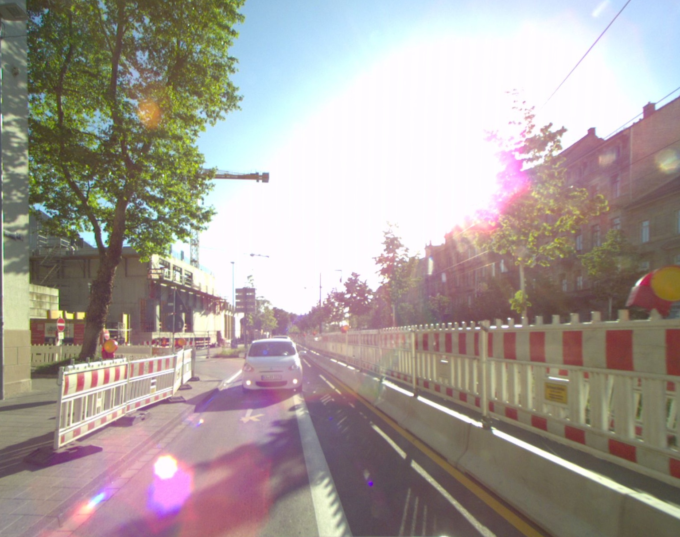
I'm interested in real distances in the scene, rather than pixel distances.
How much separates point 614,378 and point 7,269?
11060mm

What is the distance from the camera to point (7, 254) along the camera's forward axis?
8486mm

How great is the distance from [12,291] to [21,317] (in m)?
0.67

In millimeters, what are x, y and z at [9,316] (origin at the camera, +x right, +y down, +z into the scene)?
(-7727, 1035, 8301)

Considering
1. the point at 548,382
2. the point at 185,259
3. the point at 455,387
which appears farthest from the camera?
the point at 185,259

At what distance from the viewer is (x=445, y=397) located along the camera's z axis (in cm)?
520

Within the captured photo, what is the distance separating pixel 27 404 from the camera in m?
7.70

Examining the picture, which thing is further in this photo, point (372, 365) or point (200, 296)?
point (200, 296)

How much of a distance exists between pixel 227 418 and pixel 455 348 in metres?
4.98

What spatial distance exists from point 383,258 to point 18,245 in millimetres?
14357

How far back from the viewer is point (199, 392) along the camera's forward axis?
34.4 ft

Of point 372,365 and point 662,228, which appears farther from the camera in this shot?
point 662,228

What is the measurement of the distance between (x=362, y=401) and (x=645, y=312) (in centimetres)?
2912

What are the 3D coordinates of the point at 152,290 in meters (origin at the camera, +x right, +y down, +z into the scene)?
(-19.95, 2.15, 40.10)

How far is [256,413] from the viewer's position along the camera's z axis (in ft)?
26.9

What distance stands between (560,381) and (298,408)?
653cm

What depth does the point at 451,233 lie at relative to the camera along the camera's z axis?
76664mm

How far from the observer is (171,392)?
8.17 m

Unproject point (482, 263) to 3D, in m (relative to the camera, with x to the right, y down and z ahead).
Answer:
(20.42, -0.22, 65.13)

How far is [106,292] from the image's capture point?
1438 cm

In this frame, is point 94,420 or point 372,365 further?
point 372,365

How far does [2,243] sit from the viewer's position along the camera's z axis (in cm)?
839

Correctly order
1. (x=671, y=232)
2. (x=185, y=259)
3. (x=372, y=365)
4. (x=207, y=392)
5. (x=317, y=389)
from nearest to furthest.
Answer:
(x=372, y=365) → (x=207, y=392) → (x=317, y=389) → (x=671, y=232) → (x=185, y=259)
